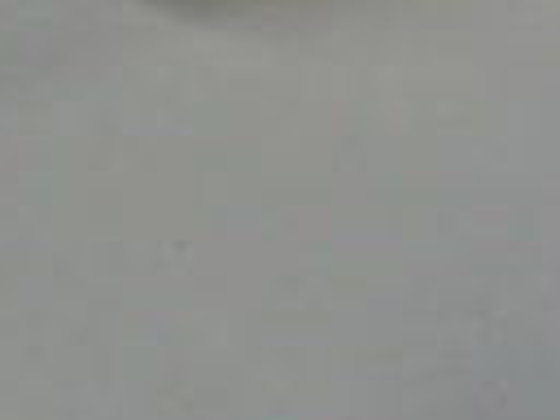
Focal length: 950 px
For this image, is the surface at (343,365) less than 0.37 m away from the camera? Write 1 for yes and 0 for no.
1

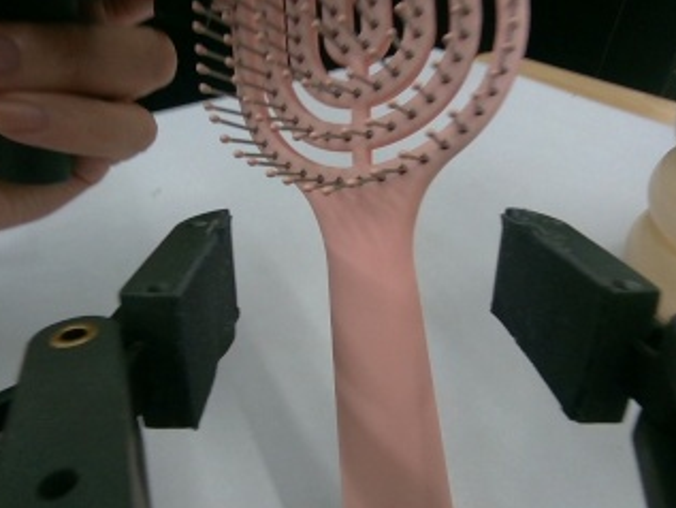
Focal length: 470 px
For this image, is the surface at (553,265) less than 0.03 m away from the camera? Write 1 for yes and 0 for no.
0

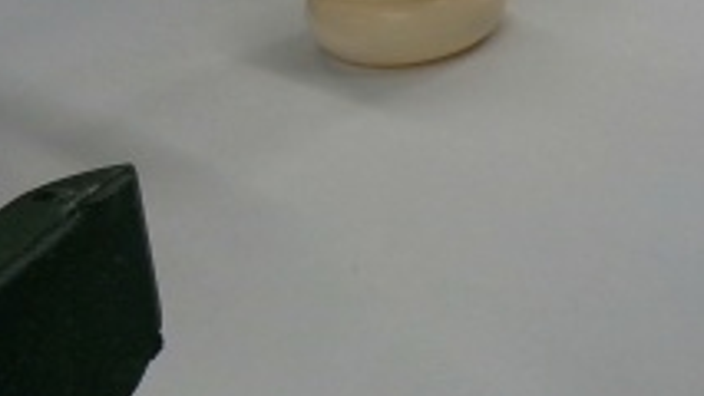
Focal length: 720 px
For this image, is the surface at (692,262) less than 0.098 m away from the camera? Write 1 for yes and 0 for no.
0

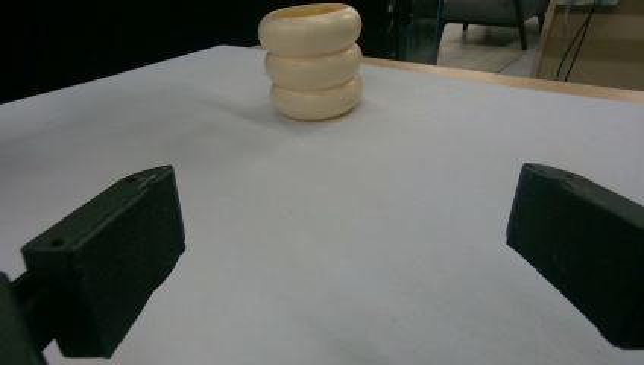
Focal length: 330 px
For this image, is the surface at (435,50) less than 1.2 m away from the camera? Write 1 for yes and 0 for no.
0

